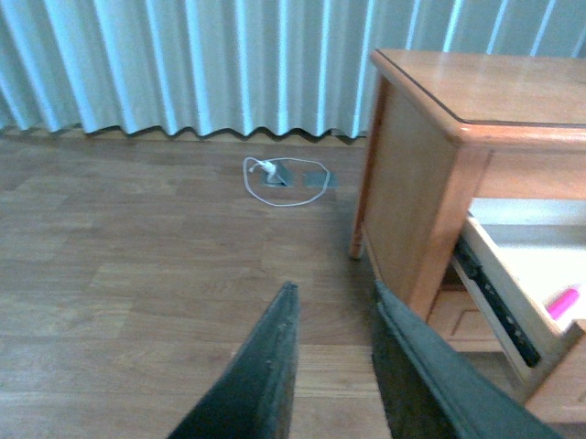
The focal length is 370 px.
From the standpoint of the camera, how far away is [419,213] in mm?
494

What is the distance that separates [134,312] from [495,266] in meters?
0.721

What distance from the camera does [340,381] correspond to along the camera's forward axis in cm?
68.4

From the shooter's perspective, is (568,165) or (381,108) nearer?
(568,165)

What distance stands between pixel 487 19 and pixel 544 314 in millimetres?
1333

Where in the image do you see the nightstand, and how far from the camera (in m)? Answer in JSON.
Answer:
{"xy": [417, 192], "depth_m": 0.502}

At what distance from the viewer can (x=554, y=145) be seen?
0.374 m

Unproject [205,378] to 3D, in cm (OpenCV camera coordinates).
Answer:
(-16.4, 28.8, 68.2)

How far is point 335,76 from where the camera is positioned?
149.1cm

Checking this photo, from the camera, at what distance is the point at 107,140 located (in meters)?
1.594

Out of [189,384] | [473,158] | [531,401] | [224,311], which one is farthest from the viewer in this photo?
[224,311]

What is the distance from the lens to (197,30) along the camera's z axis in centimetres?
133.9

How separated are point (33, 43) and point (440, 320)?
5.441 ft

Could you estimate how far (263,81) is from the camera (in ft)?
4.897

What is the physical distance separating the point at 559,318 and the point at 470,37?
4.155 ft

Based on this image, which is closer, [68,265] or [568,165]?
[568,165]

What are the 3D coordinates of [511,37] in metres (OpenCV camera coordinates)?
(0.786, -0.675, 1.300)

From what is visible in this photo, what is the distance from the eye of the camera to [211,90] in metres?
1.497
